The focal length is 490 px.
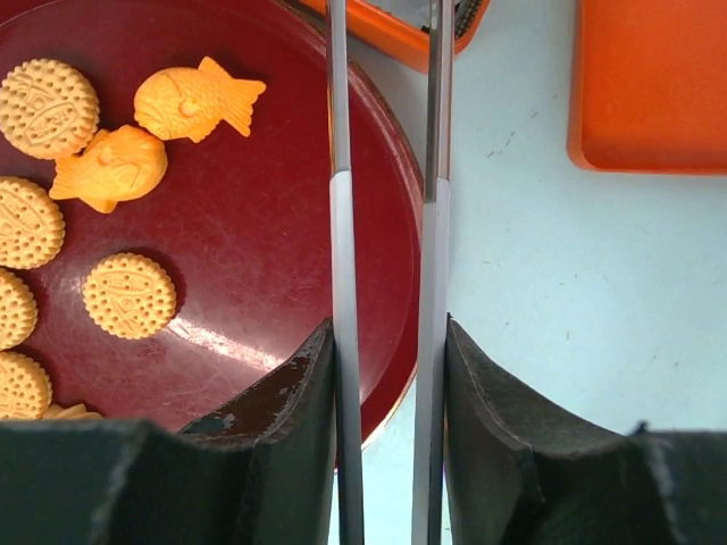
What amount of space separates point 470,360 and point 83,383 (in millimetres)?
270

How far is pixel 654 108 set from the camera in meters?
0.261

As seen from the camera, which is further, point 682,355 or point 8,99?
point 682,355

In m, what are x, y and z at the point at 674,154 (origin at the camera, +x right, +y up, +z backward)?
(0.177, 0.067, -0.266)

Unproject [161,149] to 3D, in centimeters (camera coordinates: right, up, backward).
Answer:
(-10.2, 6.3, -25.6)

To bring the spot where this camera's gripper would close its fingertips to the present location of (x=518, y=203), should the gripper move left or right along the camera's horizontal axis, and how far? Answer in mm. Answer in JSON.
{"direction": "right", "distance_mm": 80}

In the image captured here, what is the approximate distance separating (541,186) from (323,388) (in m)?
0.213

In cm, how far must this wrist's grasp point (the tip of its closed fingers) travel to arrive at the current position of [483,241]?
14.7

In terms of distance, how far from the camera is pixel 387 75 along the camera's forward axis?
259mm

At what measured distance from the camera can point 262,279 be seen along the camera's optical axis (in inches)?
11.06

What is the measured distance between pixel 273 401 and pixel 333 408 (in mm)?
37

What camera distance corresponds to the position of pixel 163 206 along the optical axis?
0.891ft

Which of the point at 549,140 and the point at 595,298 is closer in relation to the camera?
the point at 549,140

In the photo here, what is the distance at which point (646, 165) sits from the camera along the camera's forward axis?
10.47 inches

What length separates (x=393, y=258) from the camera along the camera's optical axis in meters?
0.276

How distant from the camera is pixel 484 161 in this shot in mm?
269

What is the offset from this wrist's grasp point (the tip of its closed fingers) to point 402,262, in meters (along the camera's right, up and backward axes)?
(0.014, 0.022, -0.128)

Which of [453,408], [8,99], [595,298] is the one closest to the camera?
[453,408]

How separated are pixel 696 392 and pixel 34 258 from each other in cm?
39.9

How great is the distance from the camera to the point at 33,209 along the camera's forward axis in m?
0.262

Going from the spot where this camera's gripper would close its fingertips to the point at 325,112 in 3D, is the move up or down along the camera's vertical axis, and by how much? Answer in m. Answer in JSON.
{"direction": "up", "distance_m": 0.101}

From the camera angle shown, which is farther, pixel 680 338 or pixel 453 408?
pixel 680 338

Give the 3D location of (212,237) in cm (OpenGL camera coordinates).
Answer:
(-8.2, 1.9, -27.5)

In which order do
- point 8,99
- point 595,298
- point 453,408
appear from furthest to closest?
point 595,298 → point 8,99 → point 453,408

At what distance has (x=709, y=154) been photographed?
266 mm

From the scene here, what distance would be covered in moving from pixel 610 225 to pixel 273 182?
0.194m

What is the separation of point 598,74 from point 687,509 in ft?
0.915
